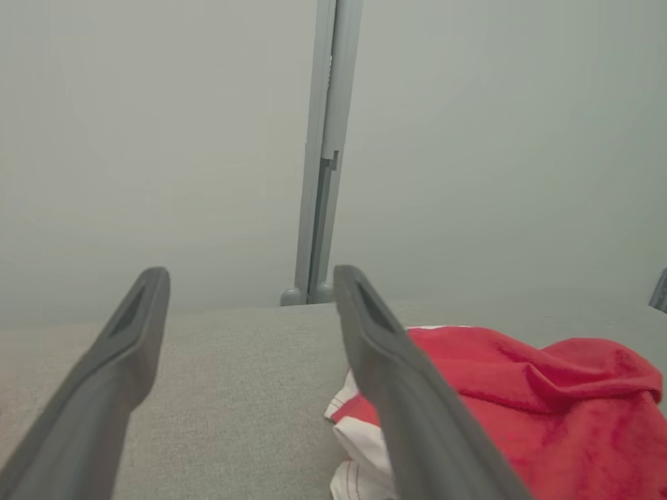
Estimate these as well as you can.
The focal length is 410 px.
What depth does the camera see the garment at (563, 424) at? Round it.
11 in.

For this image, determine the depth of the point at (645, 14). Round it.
Around 33 in.

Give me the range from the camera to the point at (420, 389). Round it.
Somewhere near 3 in.

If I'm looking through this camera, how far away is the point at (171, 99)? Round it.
Roughly 22 in.

